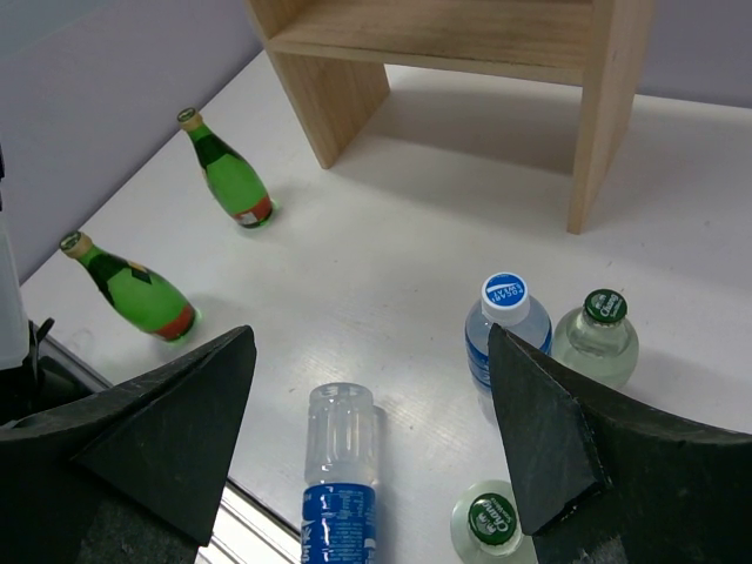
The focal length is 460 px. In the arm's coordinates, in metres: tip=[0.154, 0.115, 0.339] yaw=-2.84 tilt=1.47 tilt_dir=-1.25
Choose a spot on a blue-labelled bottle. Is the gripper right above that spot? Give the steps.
Blue-labelled bottle: pixel (337, 529)
Where the gripper would land: (478, 501)
Offset right in the picture ≈ -0.113 m
Offset up in the picture ≈ -0.026 m
Picture right, in the arm's axes = (cos(yaw), sin(yaw)) = (cos(-2.84), sin(-2.84)) = (-0.955, -0.297)
Picture up, in the arm's axes = (-sin(yaw), cos(yaw)) = (0.297, -0.955)
Move = offset right × picture right + offset up × picture up = -0.113 × (-0.955, -0.297) + (-0.026) × (0.297, -0.955) = (0.100, 0.058) m
Goal = tip + move = (0.154, 0.115) + (0.100, 0.058) = (0.254, 0.173) m
Distance to move = √(0.100² + 0.058²) = 0.116 m
Lined up (within 0.02 m)? 0.116 ≥ 0.02, so no
